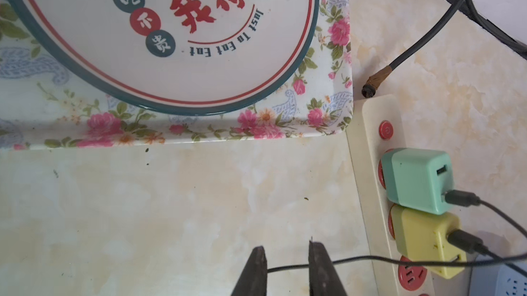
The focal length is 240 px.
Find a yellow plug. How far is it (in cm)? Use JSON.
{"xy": [425, 239], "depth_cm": 18.4}
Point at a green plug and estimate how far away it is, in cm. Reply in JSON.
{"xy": [416, 178], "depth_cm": 18.2}
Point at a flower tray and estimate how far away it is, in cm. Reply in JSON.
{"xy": [332, 94], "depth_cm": 23.5}
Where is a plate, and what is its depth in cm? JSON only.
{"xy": [199, 76], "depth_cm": 17.6}
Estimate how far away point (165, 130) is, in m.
0.172
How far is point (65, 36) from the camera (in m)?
0.137
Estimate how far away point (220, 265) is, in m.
0.187
